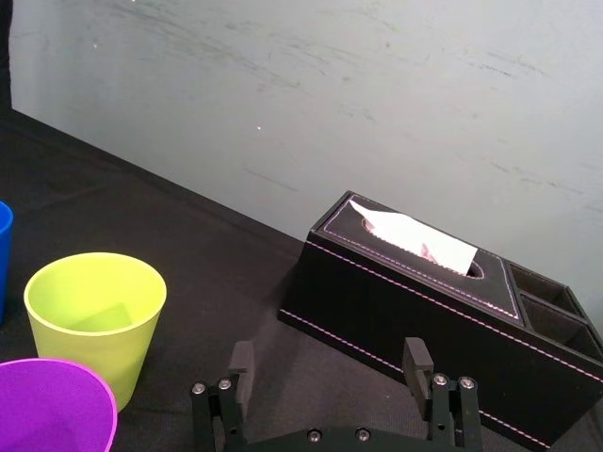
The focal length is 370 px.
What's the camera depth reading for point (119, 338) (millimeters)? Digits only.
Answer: 171
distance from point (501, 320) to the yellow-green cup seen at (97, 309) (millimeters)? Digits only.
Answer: 268
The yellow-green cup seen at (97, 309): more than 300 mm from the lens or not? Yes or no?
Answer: No.
